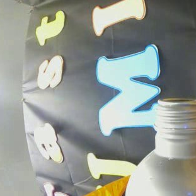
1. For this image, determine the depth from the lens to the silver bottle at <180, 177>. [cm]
About 8.6 cm
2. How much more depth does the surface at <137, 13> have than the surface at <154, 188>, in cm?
About 67.8 cm
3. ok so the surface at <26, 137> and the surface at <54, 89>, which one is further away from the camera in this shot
The surface at <26, 137>
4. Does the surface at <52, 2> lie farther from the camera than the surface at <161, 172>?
Yes
